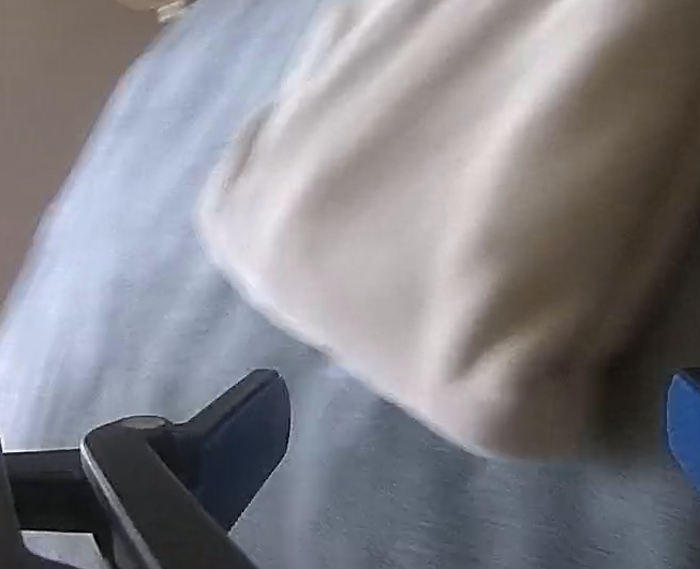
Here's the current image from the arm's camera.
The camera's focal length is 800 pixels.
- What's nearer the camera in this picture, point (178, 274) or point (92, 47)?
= point (178, 274)
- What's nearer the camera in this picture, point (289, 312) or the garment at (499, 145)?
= garment at (499, 145)
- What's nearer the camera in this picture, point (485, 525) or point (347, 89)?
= point (485, 525)
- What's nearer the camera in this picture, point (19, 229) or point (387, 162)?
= point (387, 162)
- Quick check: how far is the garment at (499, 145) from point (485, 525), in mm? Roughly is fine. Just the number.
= 134
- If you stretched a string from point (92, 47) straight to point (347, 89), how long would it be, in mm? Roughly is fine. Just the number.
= 1306
